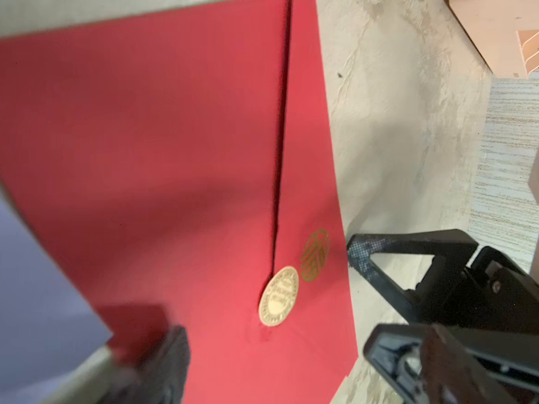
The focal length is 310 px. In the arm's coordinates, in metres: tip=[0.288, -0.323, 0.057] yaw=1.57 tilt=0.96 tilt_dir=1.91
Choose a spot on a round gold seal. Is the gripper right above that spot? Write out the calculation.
Round gold seal: at (278, 303)
Spot straight below the gripper: (234, 298)
Offset right in the image ~ 0.024 m
Offset up in the image ~ -0.015 m
Image right, in the arm's axes = (cos(yaw), sin(yaw)) = (cos(1.57), sin(1.57)) = (0.001, 1.000)
Image up, in the arm's axes = (-sin(yaw), cos(yaw)) = (-1.000, 0.001)
Move = offset right * image right + offset up * image up = 0.024 * (0.001, 1.000) + (-0.015) * (-1.000, 0.001) = (0.015, 0.024) m
New position = tip + move = (0.288, -0.323) + (0.015, 0.024) = (0.303, -0.299) m
Distance to move = sqrt(0.015**2 + 0.024**2) = 0.028 m
Lined up (within 0.02 m)? 0.028 >= 0.02, so no
